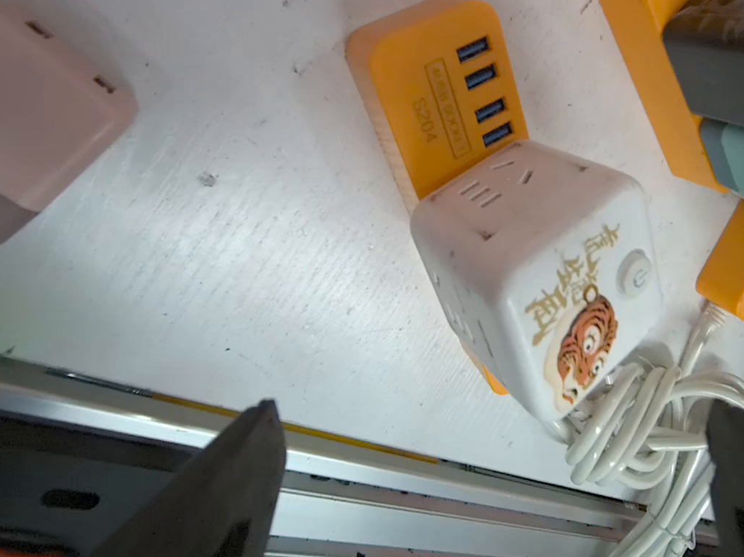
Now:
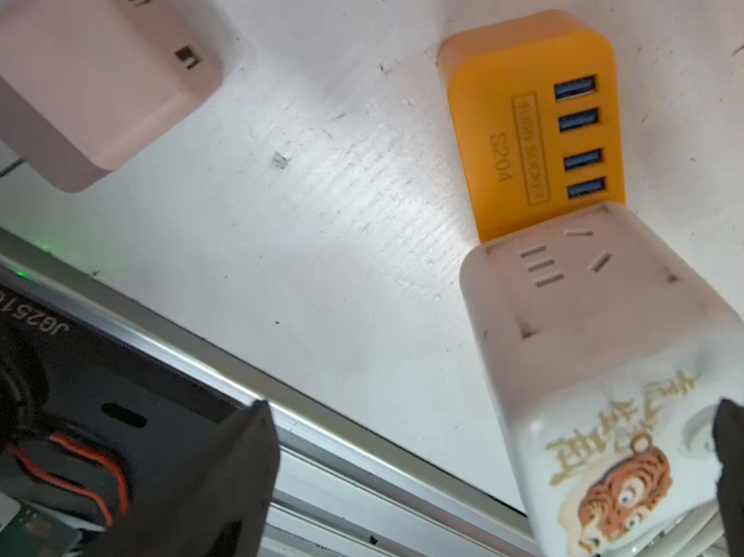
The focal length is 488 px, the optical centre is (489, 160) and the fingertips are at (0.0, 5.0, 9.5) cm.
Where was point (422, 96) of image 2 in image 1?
[338, 90]
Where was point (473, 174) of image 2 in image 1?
[403, 141]
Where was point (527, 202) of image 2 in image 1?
[453, 156]
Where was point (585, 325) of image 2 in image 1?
[529, 215]
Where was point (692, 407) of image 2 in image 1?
[619, 255]
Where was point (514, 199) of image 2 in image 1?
[442, 155]
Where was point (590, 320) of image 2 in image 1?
[531, 211]
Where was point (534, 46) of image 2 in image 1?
[434, 19]
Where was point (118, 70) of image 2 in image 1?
[42, 98]
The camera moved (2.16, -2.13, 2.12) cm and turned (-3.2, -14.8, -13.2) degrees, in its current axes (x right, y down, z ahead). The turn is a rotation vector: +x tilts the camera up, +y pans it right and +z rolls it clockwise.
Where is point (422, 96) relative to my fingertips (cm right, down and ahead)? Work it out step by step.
In image 1: (338, 90)
Lens distortion: small
With the camera's turn undone = (338, 90) rotated by (3.2, 14.8, 13.2) degrees = (489, 48)
Shift in x = 489 - 422 = 67 px
Pixels from centre = 489 - 489 = 0 px
Depth = (focal length * move right - pixels from centre * move ahead) / shift = (488 * 2.16 - 0 * 2.12) / 67 = (1054.08 - 0) / 67 = 1054.08 / 67 = 15.7 cm
Right of the camera: about -2.1 cm
Down from the camera: about -1.9 cm
From the fingertips = (right, down, depth) - fingertips = (-2.1, -1.9, 15.7) - (0.0, 5.0, 9.5) = (-2.1, -6.9, 6.2) cm
Would closing now pinch that exact spot? no
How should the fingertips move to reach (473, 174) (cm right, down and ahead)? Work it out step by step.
In image 1: (403, 141)
Lens distortion: small
With the camera's turn undone = (403, 141) rotated by (3.2, 14.8, 13.2) degrees = (539, 109)
Shift in x = 539 - 473 = 66 px
Pixels from centre = 539 - 489 = 50 px
Depth = (focal length * move right - pixels from centre * move ahead) / shift = (488 * 2.16 - 50 * 2.12) / 66 = (1054.08 - 106) / 66 = 948.08 / 66 = 14.4 cm
Right of the camera = (x - centre x) * depth / focal length = (473 - 489) * 14.4 / 488 = -0.5 cm
Down from the camera = (y - centre y) * depth / focal length = (174 - 160) * 14.4 / 488 = 0.4 cm
From the fingertips = (right, down, depth) - fingertips = (-0.5, 0.4, 14.4) - (0.0, 5.0, 9.5) = (-0.5, -4.6, 4.9) cm
Would closing now pinch that exact spot? no
